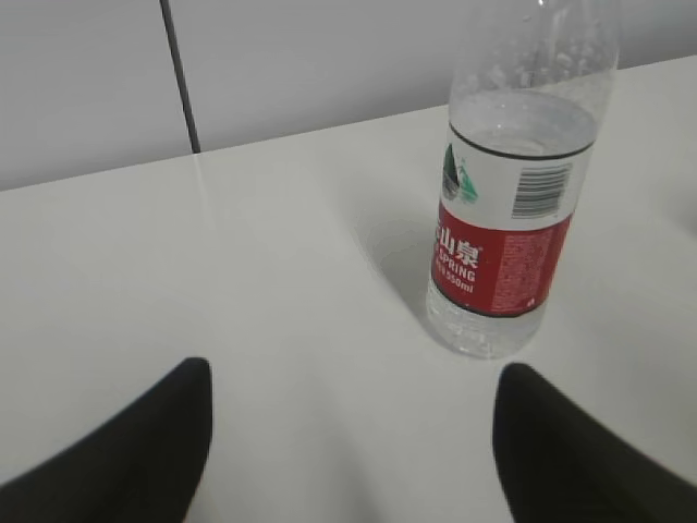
The depth at pixel (358, 161) is 45.2 centimetres.
Of pixel (305, 282) and pixel (114, 428), the shallower in depth is pixel (114, 428).
Relative to the camera, pixel (312, 404) sits at a depth of 25.9 centimetres.
The distance of pixel (236, 260) from pixel (656, 219) is about 28.9 centimetres.
